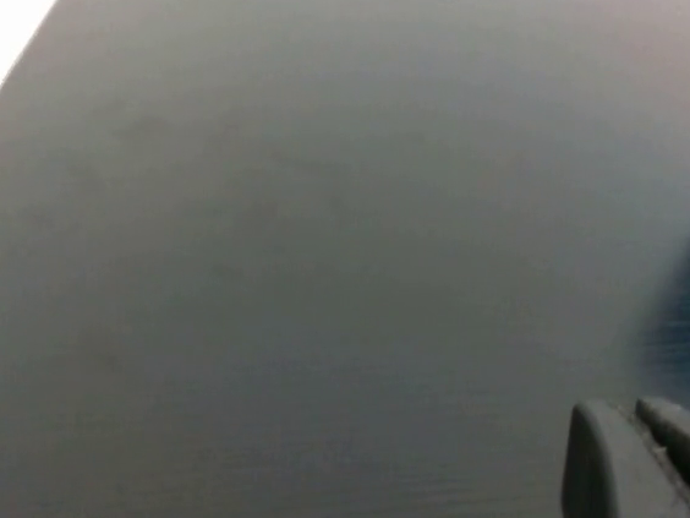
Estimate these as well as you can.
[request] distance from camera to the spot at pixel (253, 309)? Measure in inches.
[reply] 9.9 inches
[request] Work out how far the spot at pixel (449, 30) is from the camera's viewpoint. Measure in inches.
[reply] 17.6 inches
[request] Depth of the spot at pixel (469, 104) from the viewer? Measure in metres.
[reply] 0.369 metres
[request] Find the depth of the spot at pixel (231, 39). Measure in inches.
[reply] 17.4 inches
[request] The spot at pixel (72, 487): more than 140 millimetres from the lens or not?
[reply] yep
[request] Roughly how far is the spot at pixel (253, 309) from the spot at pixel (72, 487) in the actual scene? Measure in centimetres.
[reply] 8.0 centimetres
